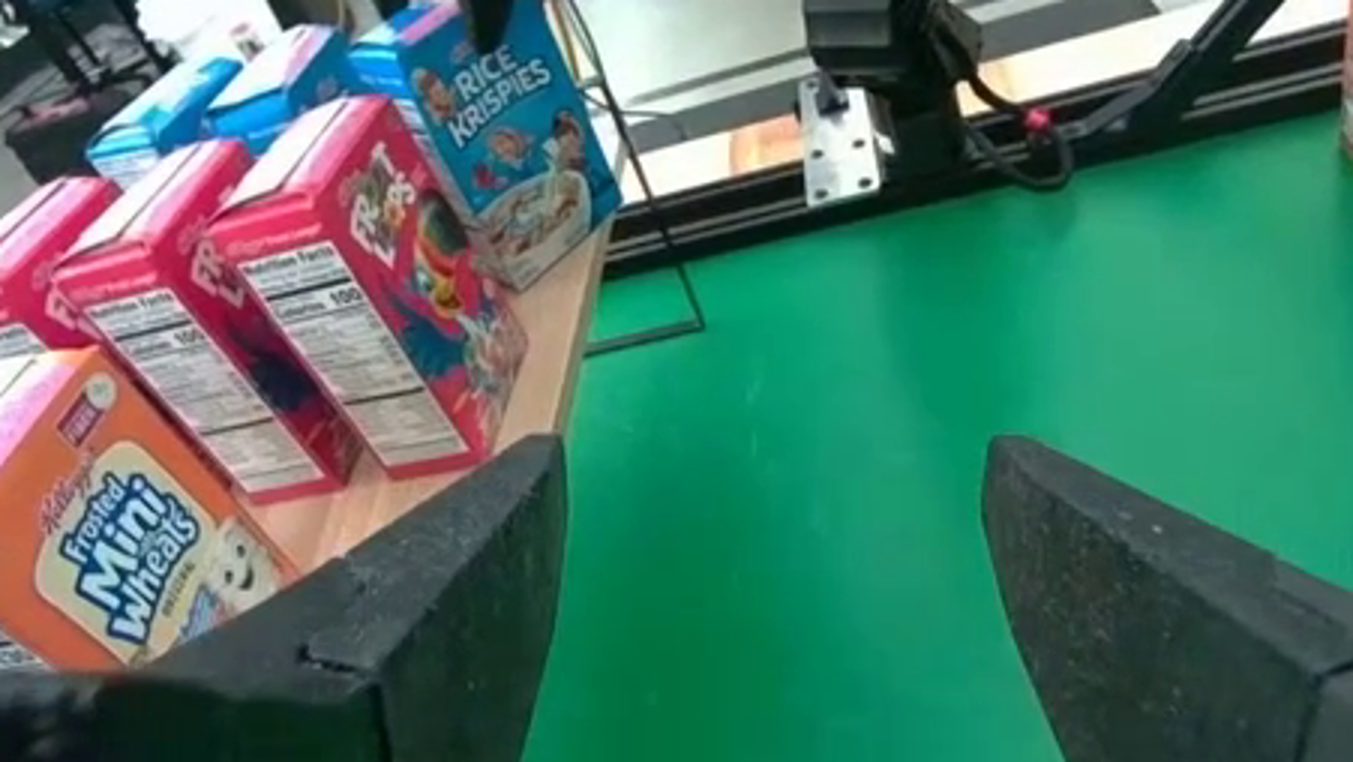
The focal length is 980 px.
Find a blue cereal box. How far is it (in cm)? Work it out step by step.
Position in the image: (490, 103)
Opposite edges: (426, 1), (584, 235)
Size in pixels = sqrt((584 - 426)**2 + (235 - 1)**2) = 282 px
Physical size ~ 12.3 cm
Depth = focal length * physical size / size in pixels = 980 * 12.3 / 282 = 42.7 cm
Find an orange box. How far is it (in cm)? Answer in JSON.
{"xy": [43, 547], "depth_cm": 23.3}
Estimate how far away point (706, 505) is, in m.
0.506
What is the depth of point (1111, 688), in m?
0.080
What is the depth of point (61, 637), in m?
0.233
